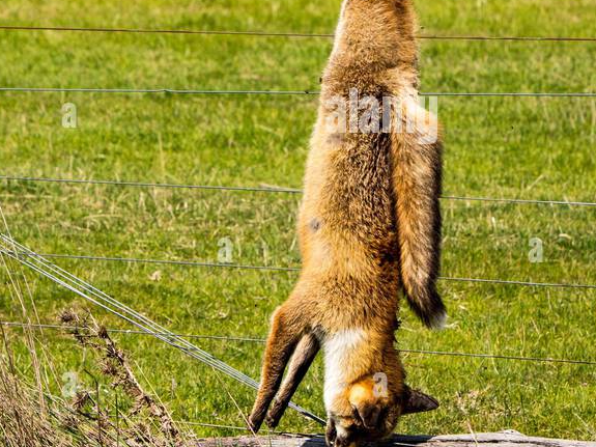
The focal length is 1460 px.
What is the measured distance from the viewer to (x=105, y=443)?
499 cm

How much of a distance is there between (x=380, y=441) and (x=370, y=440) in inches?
5.2

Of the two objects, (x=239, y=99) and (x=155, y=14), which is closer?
(x=239, y=99)

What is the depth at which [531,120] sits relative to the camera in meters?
11.9

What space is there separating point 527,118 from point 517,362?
202 inches

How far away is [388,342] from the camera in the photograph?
177 inches

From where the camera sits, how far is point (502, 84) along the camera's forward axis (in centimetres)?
1351

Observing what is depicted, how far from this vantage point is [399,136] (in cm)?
439

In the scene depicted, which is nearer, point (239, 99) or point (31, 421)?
point (31, 421)

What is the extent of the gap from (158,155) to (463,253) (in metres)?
3.02

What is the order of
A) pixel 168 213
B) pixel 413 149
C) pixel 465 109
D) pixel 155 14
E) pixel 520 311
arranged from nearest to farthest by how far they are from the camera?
pixel 413 149 → pixel 520 311 → pixel 168 213 → pixel 465 109 → pixel 155 14

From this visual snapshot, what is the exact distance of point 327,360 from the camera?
4.51 meters

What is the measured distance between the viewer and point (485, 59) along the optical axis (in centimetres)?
1467

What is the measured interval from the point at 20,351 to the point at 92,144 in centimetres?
424

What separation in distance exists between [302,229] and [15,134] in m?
7.62

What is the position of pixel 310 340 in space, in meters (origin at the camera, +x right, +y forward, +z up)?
(0.04, 4.49, -0.36)

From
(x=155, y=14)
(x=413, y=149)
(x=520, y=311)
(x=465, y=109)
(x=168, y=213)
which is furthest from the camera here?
(x=155, y=14)

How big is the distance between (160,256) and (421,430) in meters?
2.65

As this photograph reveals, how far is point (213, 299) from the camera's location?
8220mm

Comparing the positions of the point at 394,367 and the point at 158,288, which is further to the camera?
the point at 158,288

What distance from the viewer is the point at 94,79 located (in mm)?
14114

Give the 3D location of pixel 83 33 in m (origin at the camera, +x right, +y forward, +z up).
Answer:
(-2.50, 17.13, 2.21)

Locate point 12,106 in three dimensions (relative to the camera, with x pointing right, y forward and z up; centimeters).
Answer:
(-250, 1298, 103)
